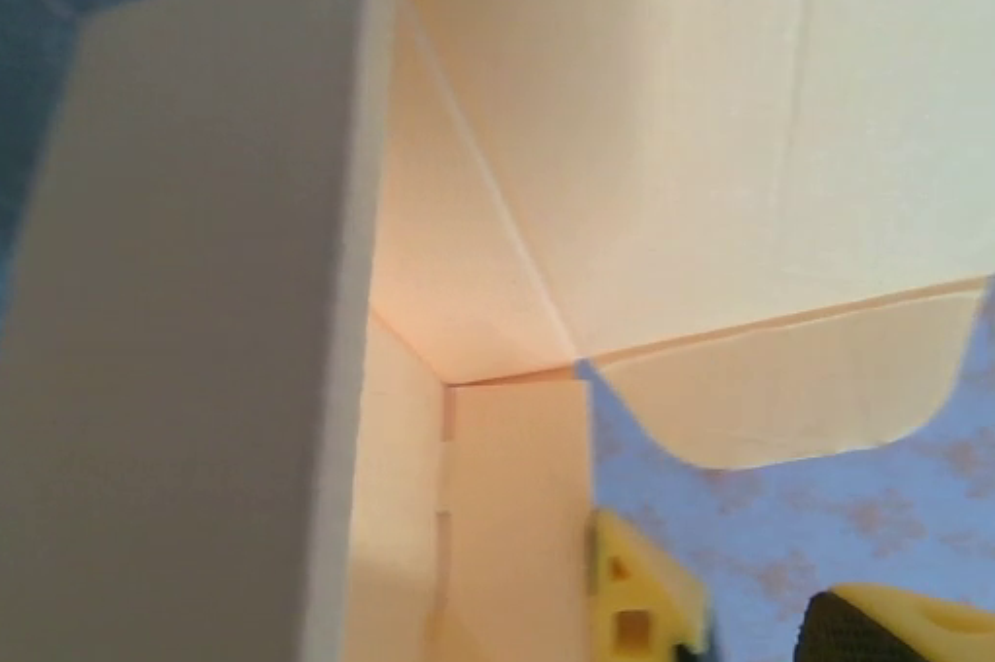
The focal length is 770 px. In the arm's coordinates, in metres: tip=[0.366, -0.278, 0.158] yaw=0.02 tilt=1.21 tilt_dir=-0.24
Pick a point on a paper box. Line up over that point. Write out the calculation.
Paper box: at (664, 121)
Spot straight below the gripper: left of the image
Gap right in the image ~ 0.087 m
Gap up in the image ~ 0.029 m
Image right, in the arm's axes = (cos(yaw), sin(yaw)) = (cos(0.02), sin(0.02)) = (1.000, 0.020)
Image up, in the arm's axes = (-sin(yaw), cos(yaw)) = (-0.020, 1.000)
Move = gap right * image right + gap up * image up = 0.087 * (1.000, 0.020) + 0.029 * (-0.020, 1.000) = (0.086, 0.031) m
New position = tip + move = (0.366, -0.278) + (0.086, 0.031) = (0.452, -0.247) m
Distance to move = sqrt(0.086**2 + 0.031**2) = 0.091 m
Lined up already (within 0.02 m)? 0.091 >= 0.02, so no
